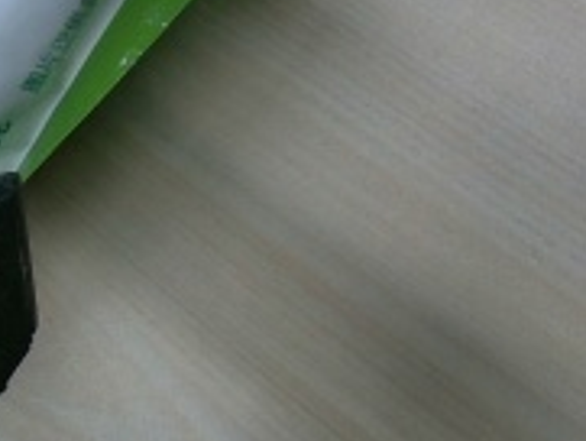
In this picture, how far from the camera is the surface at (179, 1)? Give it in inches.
approx. 4.5 in
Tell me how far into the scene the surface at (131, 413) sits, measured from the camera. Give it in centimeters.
approx. 15.1 cm
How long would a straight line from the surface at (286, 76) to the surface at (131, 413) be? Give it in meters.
approx. 0.078 m
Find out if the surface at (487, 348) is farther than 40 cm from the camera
no
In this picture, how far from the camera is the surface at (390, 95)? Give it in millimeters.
approx. 151 mm
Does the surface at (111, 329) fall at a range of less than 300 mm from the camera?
yes
